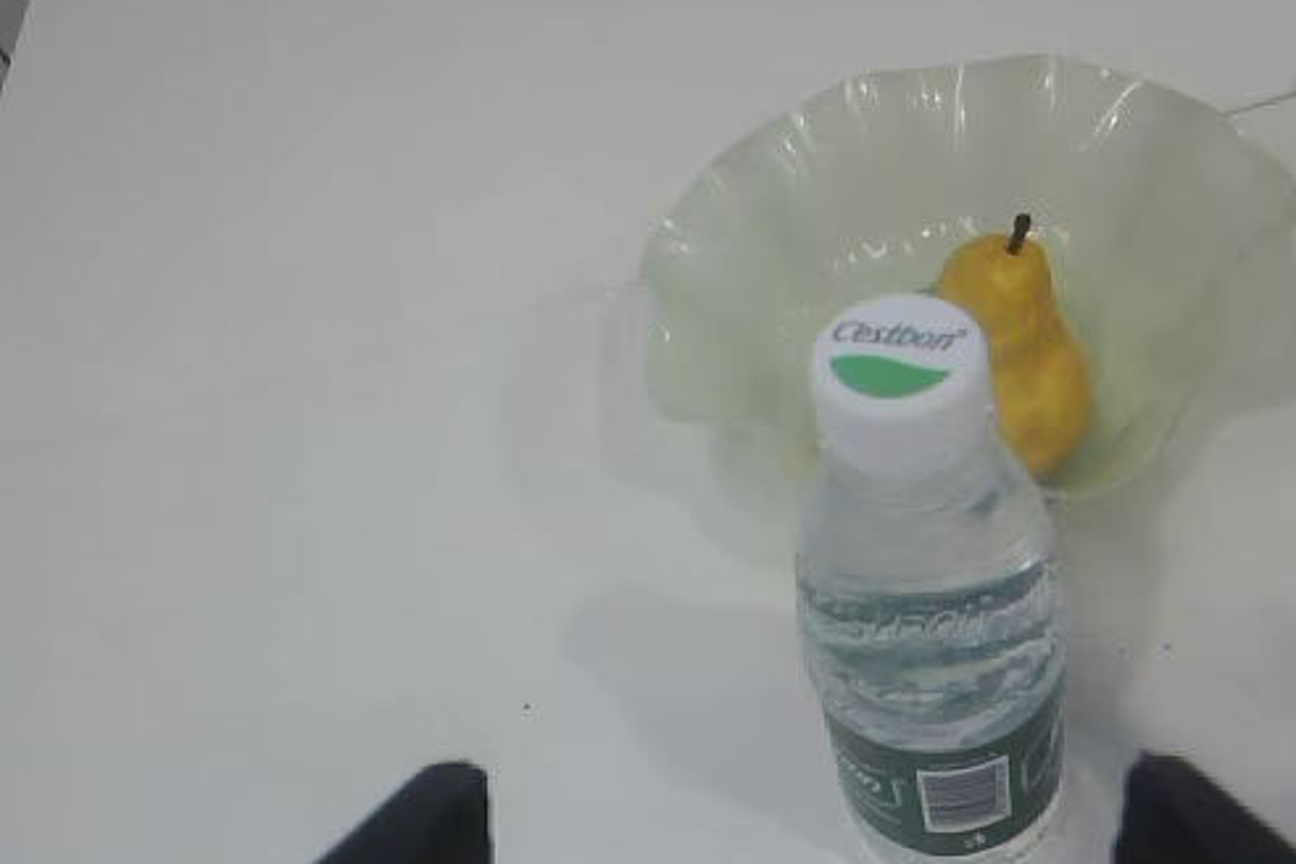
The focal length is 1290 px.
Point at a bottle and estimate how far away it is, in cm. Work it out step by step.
Pixel: (928, 591)
Endpoints: (800, 597), (1058, 582)
Size in pixels = sqrt((1058 - 800)^2 + (597 - 582)^2) = 258 px
True size: about 5.5 cm
Distance from the camera = focal length * true size / size in pixels = 1290 * 5.5 / 258 = 27.5 cm
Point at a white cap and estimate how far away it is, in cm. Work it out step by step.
Pixel: (899, 370)
Endpoints: (894, 295), (908, 477)
Size in pixels = sqrt((908 - 894)^2 + (477 - 295)^2) = 183 px
True size: about 3.4 cm
Distance from the camera = focal length * true size / size in pixels = 1290 * 3.4 / 183 = 24.0 cm
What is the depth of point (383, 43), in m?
0.687
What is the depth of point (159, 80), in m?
0.702
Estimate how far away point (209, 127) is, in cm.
66.3
